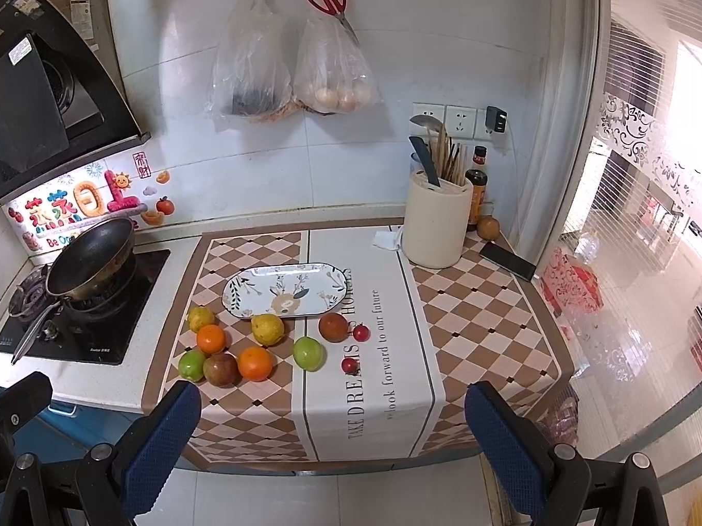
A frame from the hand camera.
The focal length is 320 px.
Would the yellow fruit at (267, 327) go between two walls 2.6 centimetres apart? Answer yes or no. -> No
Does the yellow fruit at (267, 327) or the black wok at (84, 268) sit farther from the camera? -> The black wok
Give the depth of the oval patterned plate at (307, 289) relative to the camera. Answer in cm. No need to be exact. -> About 71 centimetres
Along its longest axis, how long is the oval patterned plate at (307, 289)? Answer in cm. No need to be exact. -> About 28 centimetres
